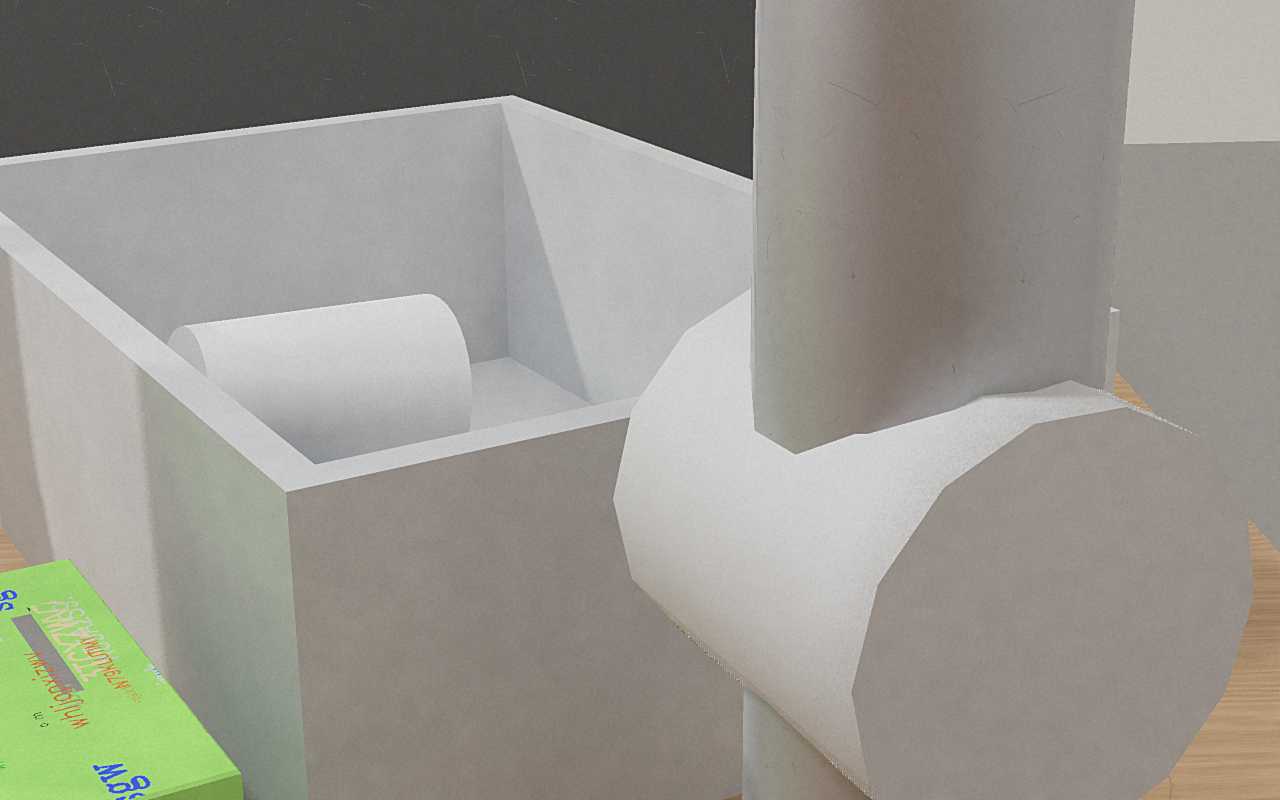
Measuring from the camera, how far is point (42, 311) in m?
0.63

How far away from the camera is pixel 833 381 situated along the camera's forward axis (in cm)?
37.6

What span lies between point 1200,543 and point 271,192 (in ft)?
1.75

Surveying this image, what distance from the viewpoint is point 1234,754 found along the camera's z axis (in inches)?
23.05

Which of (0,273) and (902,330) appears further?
(0,273)

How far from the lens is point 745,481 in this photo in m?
0.39

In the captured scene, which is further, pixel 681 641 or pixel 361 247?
pixel 361 247

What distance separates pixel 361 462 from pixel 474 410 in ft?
1.22

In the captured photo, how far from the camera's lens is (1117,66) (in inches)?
14.41

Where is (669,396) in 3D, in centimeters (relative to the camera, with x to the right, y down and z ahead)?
(0.6, -0.1, 42.8)

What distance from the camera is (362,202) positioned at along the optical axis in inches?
33.84

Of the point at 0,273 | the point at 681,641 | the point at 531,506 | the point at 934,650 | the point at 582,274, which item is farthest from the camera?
the point at 582,274

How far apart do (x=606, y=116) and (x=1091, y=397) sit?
2.595 feet

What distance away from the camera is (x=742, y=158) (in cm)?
115.1

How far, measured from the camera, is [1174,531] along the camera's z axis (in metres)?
0.38

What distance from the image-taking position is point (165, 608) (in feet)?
1.88

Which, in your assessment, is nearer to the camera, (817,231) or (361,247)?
(817,231)

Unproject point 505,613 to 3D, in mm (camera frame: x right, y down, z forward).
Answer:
(-34, 54, 506)

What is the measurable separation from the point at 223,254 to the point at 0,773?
42.7 cm

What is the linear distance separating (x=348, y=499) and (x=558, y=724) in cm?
9.3

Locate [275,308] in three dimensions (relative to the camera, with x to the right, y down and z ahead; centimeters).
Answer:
(-15.4, -3.9, 85.3)

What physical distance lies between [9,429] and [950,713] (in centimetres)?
43.7

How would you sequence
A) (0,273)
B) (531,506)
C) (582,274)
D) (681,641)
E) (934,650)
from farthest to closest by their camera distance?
(582,274) > (0,273) > (681,641) > (531,506) > (934,650)
